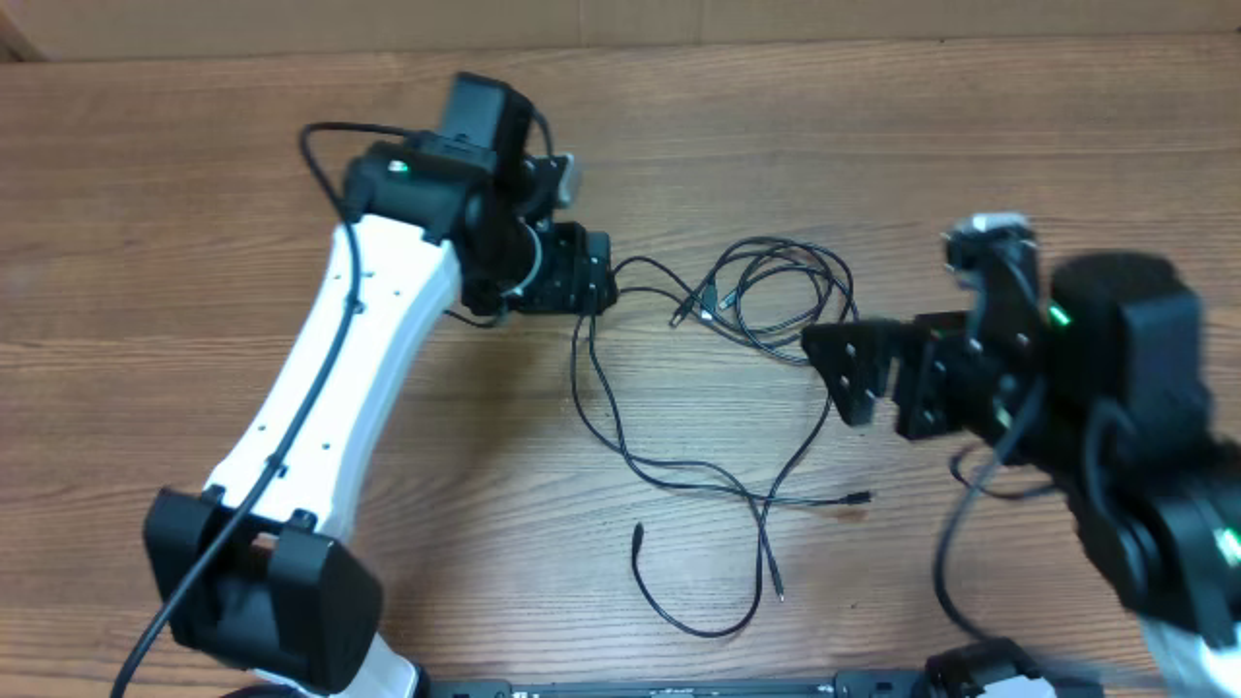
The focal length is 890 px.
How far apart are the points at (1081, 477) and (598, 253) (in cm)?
37.3
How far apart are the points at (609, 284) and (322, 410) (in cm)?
33.6
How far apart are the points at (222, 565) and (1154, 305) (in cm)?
47.4
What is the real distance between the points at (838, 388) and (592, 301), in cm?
20.4
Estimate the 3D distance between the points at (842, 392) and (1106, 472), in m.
0.172
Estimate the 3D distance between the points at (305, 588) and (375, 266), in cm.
17.3
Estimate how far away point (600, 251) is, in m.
0.684
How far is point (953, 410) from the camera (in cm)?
52.3
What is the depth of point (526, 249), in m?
0.637
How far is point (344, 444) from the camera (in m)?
0.444
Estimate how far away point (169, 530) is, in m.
0.412
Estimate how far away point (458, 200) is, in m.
0.500
